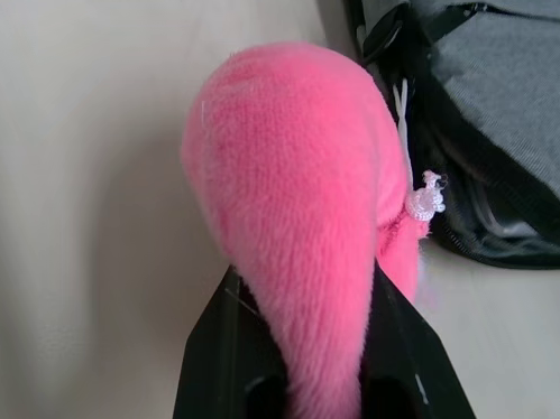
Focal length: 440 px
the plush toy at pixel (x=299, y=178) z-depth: 62mm
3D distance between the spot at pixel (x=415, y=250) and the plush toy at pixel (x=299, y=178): 67mm
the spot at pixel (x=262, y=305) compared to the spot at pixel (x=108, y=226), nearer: the spot at pixel (x=262, y=305)
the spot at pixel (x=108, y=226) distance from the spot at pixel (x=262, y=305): 70mm
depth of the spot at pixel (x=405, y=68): 177mm
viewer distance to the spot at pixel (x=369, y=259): 66mm
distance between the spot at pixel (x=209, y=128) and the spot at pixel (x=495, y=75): 149mm
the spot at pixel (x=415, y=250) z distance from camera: 119mm
